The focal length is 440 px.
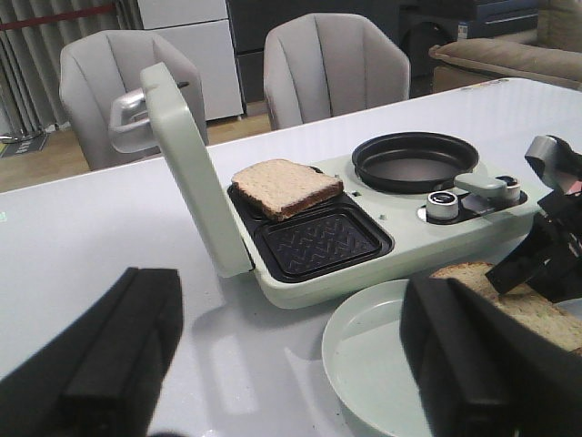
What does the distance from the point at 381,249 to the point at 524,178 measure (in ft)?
1.160

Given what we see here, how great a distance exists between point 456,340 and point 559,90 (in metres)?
1.121

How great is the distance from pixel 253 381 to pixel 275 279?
9.4 centimetres

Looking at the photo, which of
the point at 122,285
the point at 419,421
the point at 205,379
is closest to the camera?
the point at 122,285

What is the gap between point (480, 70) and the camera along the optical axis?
1.709 metres

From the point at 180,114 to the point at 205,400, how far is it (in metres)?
0.247

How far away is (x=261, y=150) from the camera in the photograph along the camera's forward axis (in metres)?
0.891

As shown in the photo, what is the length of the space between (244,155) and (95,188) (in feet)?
0.909

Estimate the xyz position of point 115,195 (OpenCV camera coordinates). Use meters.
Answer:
(-0.306, -0.005, 0.779)

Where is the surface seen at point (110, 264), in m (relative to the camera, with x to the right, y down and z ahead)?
(-0.241, 0.088, 0.596)

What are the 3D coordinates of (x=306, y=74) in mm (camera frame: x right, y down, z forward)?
(49, -397, 1431)

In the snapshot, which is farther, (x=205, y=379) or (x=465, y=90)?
(x=465, y=90)

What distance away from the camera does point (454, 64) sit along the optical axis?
182.5 cm

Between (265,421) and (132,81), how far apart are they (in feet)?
5.006

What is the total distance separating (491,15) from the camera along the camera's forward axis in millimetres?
1976

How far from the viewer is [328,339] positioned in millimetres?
411

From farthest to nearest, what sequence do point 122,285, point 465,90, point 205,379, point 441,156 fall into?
point 465,90 > point 441,156 > point 205,379 > point 122,285

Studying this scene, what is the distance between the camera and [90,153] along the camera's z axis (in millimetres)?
1551

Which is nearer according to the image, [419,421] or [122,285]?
[122,285]

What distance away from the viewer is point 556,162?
0.403 m

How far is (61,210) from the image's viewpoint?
0.749m

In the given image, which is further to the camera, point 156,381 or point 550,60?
point 550,60

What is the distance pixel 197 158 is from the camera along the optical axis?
0.336m
